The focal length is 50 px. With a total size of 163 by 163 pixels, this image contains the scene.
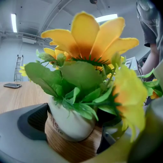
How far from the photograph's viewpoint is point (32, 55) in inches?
81.18

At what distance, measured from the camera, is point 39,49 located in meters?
2.331

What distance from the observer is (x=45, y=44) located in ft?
7.598

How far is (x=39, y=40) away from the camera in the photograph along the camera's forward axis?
183.4 centimetres

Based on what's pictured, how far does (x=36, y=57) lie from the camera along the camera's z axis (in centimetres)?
236.2

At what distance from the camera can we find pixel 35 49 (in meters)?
2.112

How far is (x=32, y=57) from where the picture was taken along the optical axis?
2.096 metres
